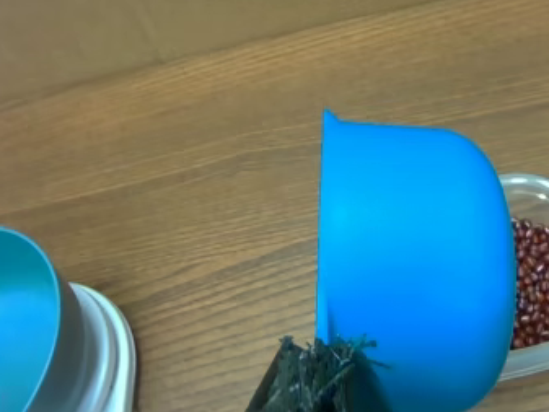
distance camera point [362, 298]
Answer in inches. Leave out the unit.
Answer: 4.0
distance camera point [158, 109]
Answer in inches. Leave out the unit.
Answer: 21.1
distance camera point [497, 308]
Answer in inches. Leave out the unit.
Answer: 3.9
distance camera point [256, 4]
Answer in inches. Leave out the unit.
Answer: 20.6
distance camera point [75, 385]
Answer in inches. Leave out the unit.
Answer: 13.1
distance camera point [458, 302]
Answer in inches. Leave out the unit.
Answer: 3.9
